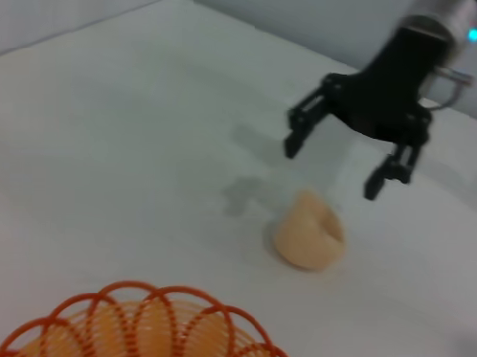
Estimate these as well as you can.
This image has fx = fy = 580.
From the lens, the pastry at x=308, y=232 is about 41.9cm away.
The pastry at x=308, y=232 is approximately 5.0cm in width.
